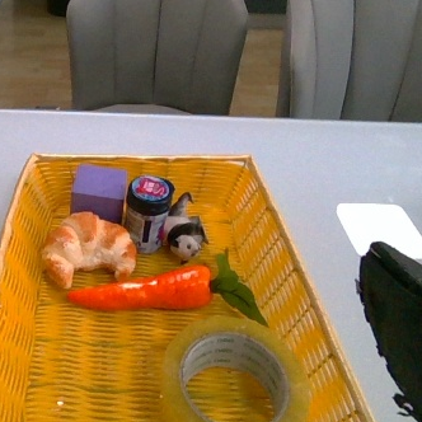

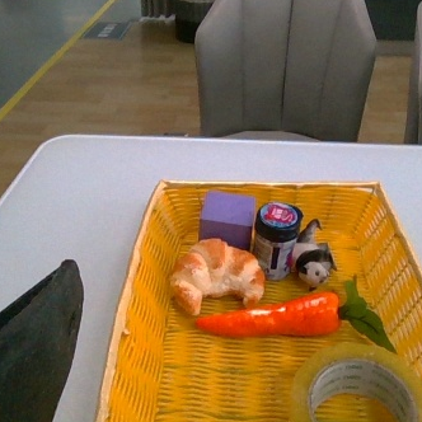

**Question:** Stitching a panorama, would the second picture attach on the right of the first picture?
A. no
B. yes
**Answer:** A. no

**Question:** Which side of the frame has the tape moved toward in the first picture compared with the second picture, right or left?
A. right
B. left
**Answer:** B. left

